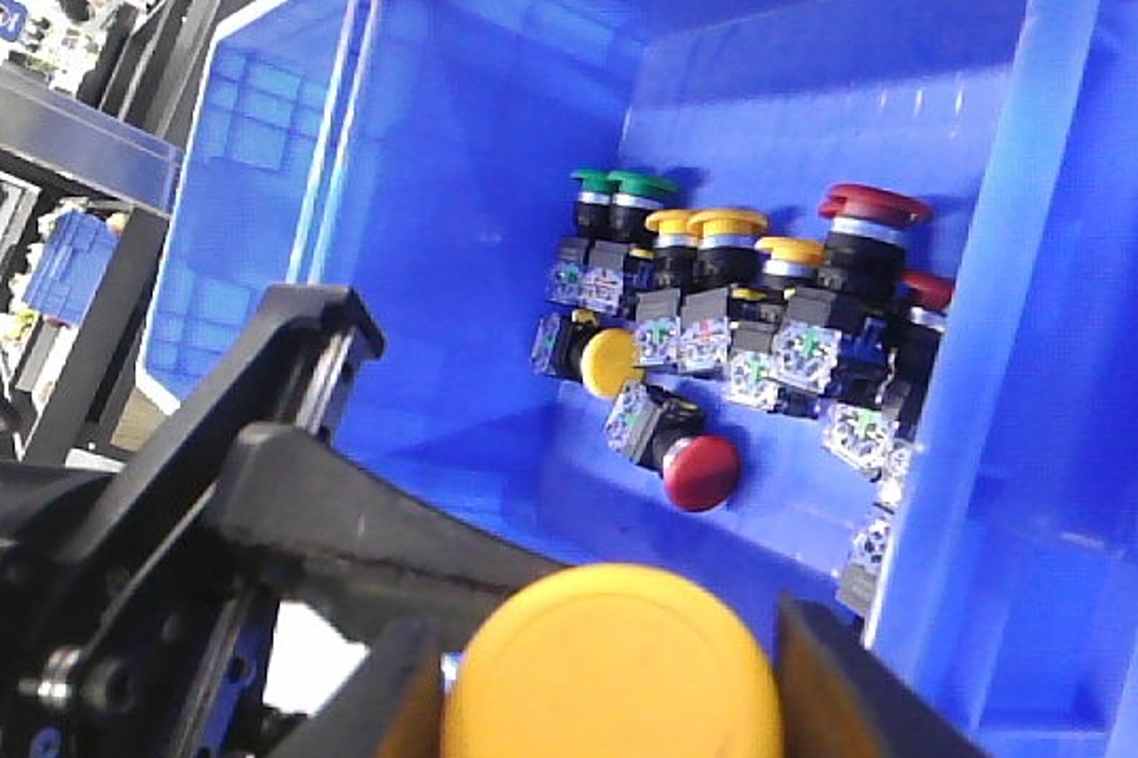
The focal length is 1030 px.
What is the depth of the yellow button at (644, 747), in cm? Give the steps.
Real span ≈ 3.3 cm
Endpoints: (443, 747), (780, 747)
Span in the image = 780 − 443 = 337 px
Distance = focal length × real span ÷ span in the image = 1030 × 3.3 ÷ 337 = 10.1 cm
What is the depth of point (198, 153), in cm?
84.6
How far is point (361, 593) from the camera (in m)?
0.162
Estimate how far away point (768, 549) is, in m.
0.425
